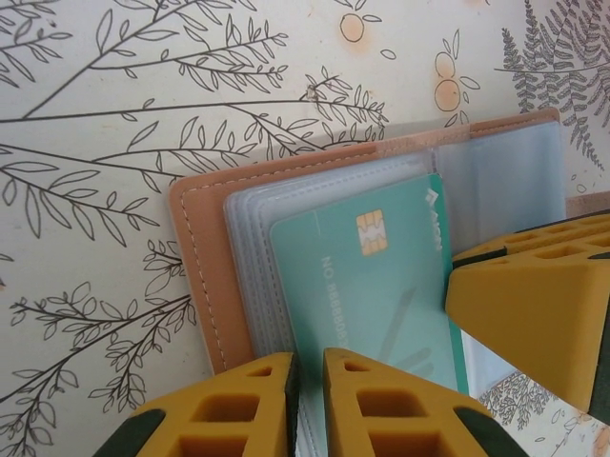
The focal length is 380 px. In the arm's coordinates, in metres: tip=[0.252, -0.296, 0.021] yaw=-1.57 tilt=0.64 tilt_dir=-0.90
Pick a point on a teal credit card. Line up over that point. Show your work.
Teal credit card: at (363, 261)
Spot straight below the gripper: (304, 365)
Offset right in the image: about 0.018 m
Offset up in the image: about 0.025 m
Image right, in the arm's axes = (cos(yaw), sin(yaw)) = (cos(-1.57), sin(-1.57)) = (0.001, -1.000)
Image up, in the arm's axes = (-sin(yaw), cos(yaw)) = (1.000, 0.001)
Move = offset right * image right + offset up * image up = 0.018 * (0.001, -1.000) + 0.025 * (1.000, 0.001) = (0.025, -0.018) m
Target = tip + move = (0.252, -0.296) + (0.025, -0.018) = (0.277, -0.314) m
Distance to move = sqrt(0.025^2 + (-0.018)^2) = 0.031 m
Lined up before moving (within 0.02 m)? 0.031 >= 0.02, so no
